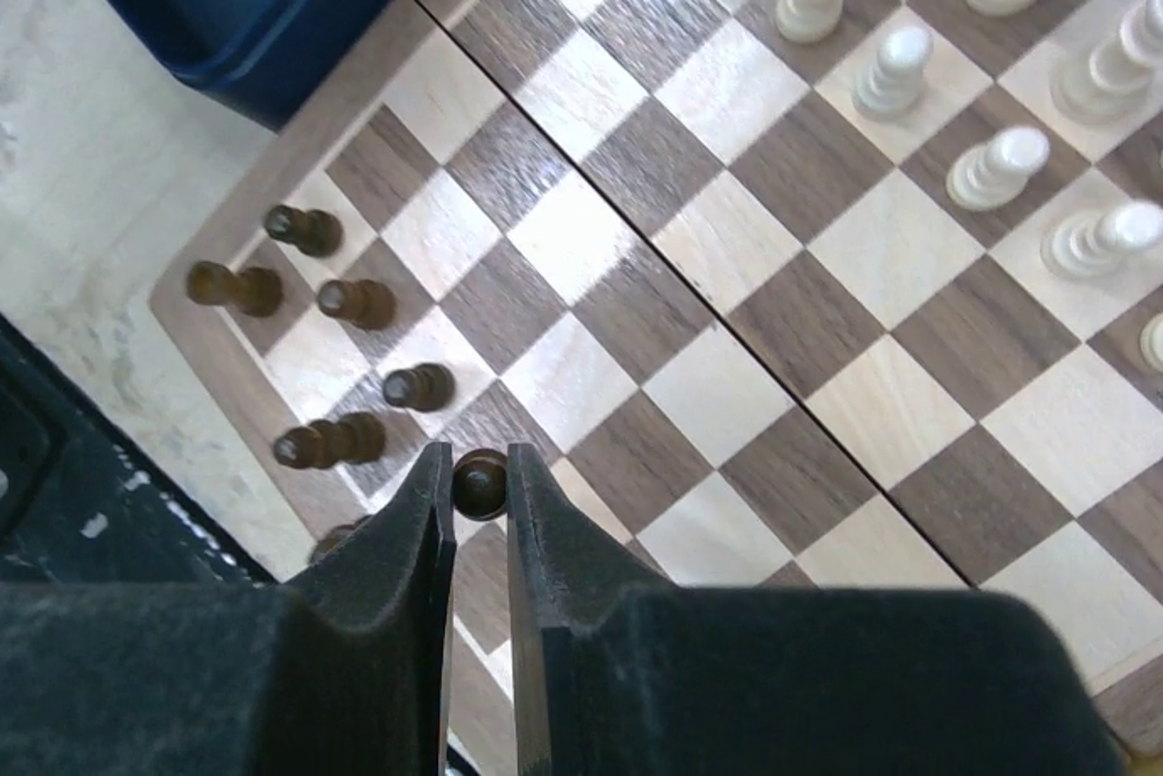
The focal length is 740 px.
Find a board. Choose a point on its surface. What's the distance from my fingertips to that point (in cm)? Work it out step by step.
Where the fingertips would meet: at (481, 457), depth ~ 15.0 cm
Board: at (809, 383), depth ~ 19.4 cm
Ahead = object depth - fingertip depth = 19.4 - 15.0 = 4.4 cm
Right of the fingertips ~ 8.7 cm
Down from the fingertips ~ -1.5 cm
Distance = sqrt(ahead**2 + right**2 + down**2) = sqrt(4.4**2 + 8.7**2 + (-1.5)**2) = 9.9 cm
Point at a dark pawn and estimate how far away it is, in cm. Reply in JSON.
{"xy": [309, 228], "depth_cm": 22.6}
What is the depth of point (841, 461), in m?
0.191
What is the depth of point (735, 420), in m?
0.200
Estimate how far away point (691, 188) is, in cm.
20.4
